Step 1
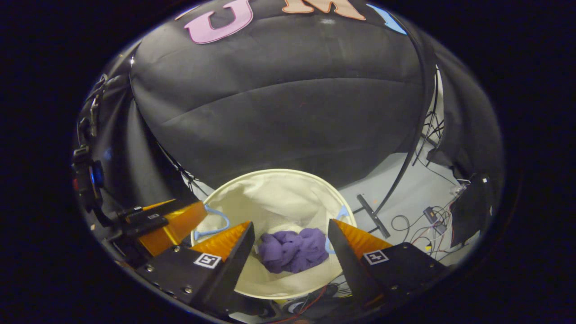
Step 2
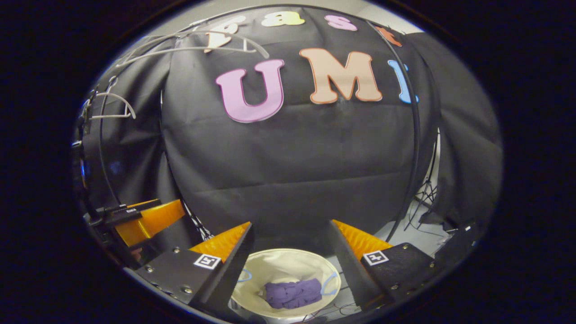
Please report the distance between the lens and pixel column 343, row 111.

~50.1 cm

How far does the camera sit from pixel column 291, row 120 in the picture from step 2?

~51.5 cm

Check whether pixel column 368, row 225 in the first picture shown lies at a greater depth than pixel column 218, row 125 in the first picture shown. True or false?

True

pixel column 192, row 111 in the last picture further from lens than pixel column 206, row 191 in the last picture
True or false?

False

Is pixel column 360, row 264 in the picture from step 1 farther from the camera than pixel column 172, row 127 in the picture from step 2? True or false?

False

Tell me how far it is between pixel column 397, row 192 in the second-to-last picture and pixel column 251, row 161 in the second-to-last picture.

~92.4 cm

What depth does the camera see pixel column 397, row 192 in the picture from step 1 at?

~74.6 cm

